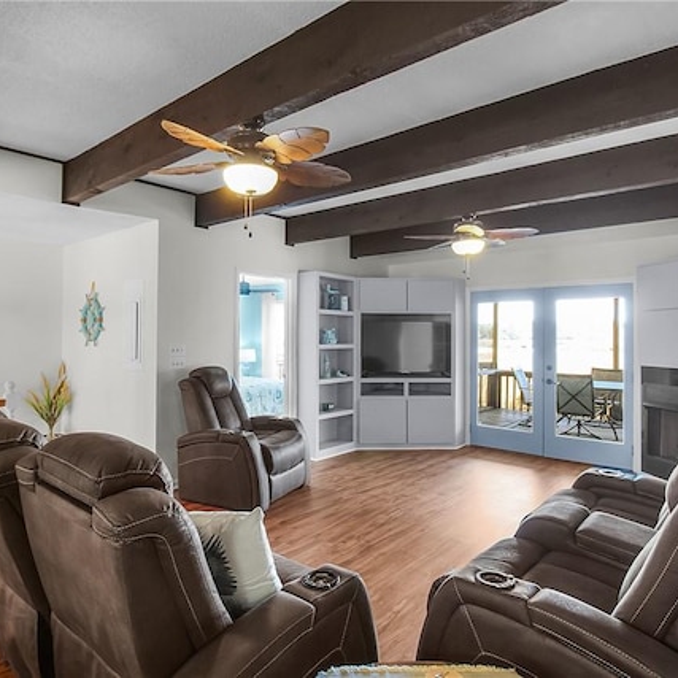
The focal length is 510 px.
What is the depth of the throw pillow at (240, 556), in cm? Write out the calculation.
Endpoints: (196, 510), (236, 617)
Real size ≈ 34.5 cm
Size in pixels = sqrt((236 - 196)^2 + (617 - 510)^2) = 114 px
Distance from the camera = focal length * real size / size in pixels = 510 * 34.5 / 114 = 154.3 cm
